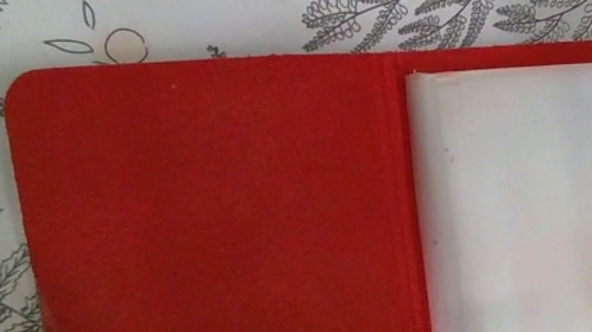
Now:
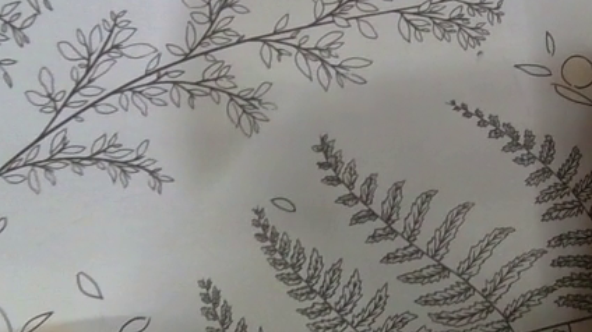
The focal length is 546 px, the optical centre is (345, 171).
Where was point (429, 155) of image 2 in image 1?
out of view
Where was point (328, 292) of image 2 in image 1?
out of view
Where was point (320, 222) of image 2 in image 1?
out of view
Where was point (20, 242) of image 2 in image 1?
out of view
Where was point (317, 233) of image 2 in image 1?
out of view
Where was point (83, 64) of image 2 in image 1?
out of view
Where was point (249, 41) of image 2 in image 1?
out of view
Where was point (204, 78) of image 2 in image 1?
out of view
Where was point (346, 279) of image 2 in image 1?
out of view
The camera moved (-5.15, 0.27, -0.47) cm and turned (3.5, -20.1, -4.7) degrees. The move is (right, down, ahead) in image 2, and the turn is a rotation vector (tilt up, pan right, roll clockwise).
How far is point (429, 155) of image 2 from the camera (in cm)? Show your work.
In image 1: out of view, so can't triangulate
Depth by eye ≈ 11.3 cm
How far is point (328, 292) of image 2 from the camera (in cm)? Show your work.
In image 1: out of view, so can't triangulate
Depth by eye ≈ 11.1 cm
